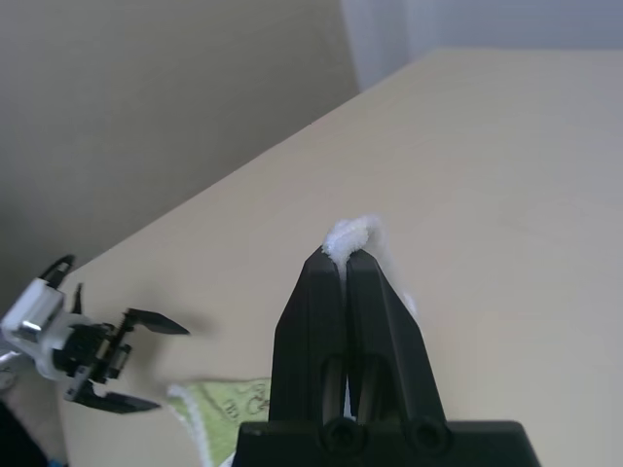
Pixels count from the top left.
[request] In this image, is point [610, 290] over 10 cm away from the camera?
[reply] yes
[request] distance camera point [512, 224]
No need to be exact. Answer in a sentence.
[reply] The camera is 42 cm from point [512, 224].
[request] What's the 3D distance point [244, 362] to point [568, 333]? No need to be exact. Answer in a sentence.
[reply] That's roughly 31 cm.
